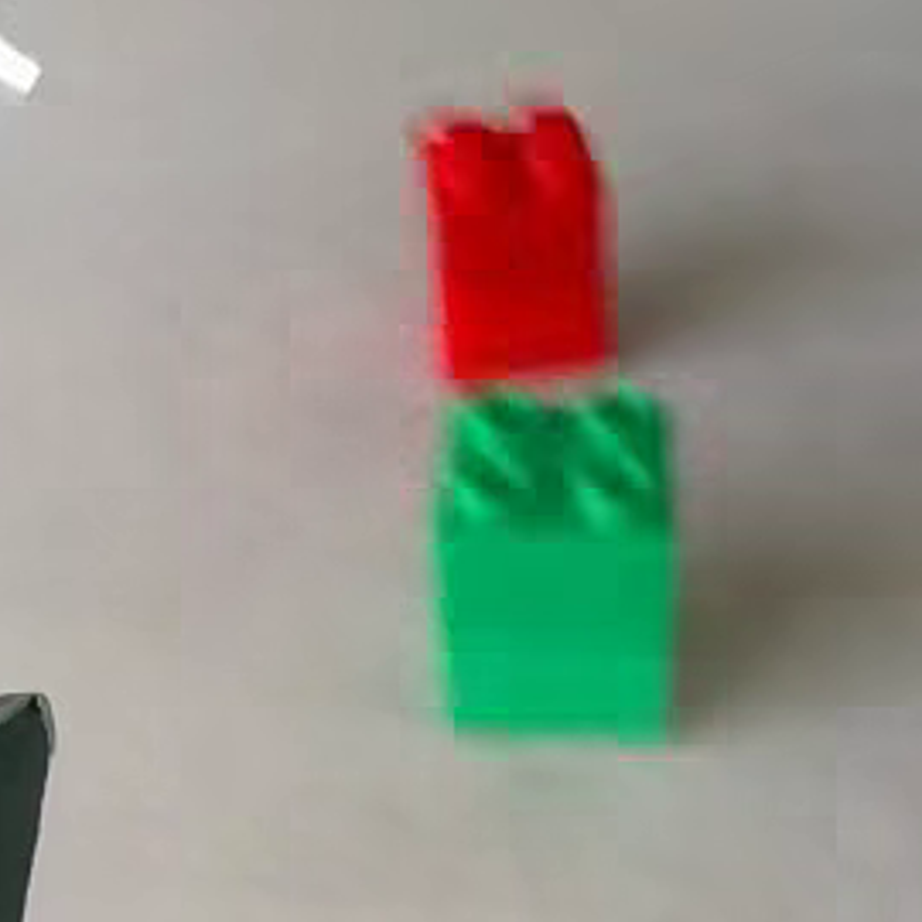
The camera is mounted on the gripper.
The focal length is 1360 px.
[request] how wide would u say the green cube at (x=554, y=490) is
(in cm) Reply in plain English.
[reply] The estimated width of the green cube at (x=554, y=490) is 3.0 cm.
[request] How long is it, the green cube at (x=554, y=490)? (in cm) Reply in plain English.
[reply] Lengthwise, the green cube at (x=554, y=490) comes in at around 4.5 cm.
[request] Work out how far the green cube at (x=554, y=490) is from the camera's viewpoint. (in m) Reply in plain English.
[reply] The green cube at (x=554, y=490) appears at a camera distance of 0.174 m.
